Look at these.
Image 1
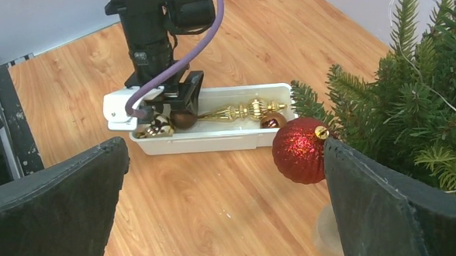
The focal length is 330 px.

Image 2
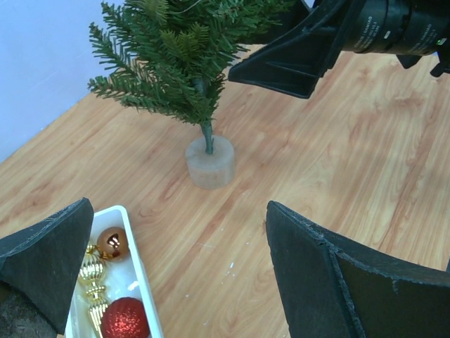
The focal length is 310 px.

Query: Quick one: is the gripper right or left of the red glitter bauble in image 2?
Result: right
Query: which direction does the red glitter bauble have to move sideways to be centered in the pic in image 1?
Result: left
